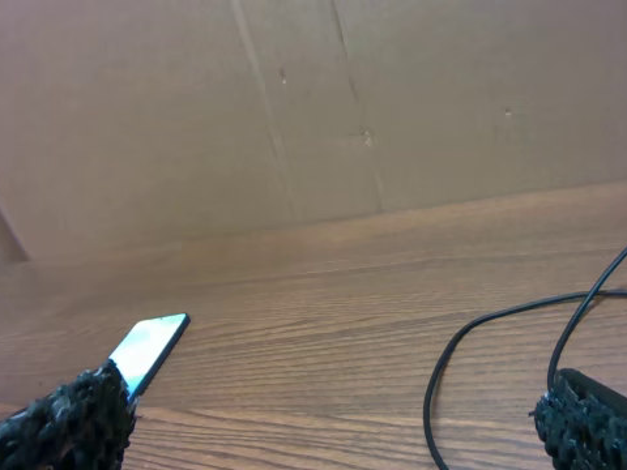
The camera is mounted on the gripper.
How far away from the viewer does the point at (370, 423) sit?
31.1 centimeters.
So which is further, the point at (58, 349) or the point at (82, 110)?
The point at (82, 110).
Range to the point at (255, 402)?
36.9 centimeters.
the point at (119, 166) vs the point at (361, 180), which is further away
The point at (119, 166).
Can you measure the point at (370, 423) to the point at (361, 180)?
40.7 centimeters.
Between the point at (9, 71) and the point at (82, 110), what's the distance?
15.0 centimeters.
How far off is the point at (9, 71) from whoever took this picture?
77.6 centimeters.
